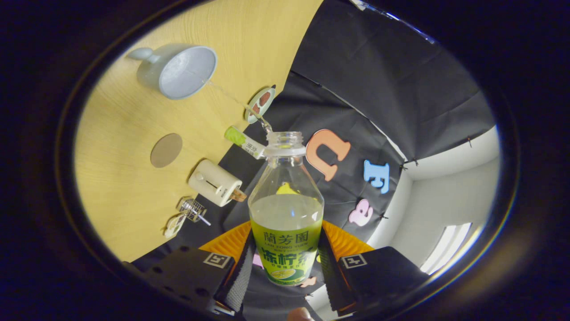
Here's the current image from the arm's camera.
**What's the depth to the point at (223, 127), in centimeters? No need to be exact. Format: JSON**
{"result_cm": 51}

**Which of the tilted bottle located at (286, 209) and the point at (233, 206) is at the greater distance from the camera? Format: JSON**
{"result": "point at (233, 206)"}

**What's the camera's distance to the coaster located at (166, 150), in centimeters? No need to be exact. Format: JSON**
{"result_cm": 27}

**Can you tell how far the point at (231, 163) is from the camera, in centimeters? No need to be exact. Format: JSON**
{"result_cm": 75}

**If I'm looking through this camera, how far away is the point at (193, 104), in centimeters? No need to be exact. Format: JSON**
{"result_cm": 25}

